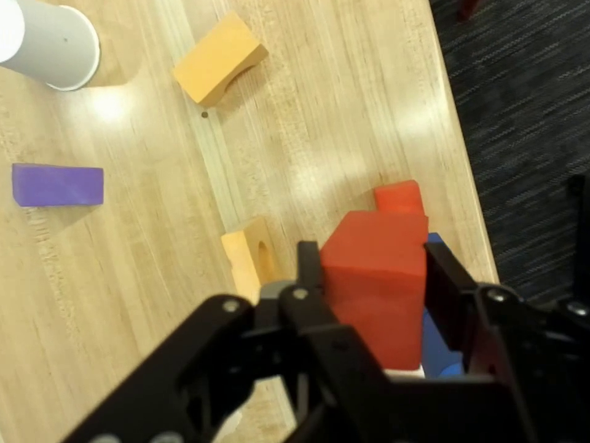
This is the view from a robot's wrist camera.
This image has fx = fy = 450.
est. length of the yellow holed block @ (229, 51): 7.5 centimetres
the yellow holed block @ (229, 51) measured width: 4.1 centimetres
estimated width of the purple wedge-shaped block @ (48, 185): 3.7 centimetres
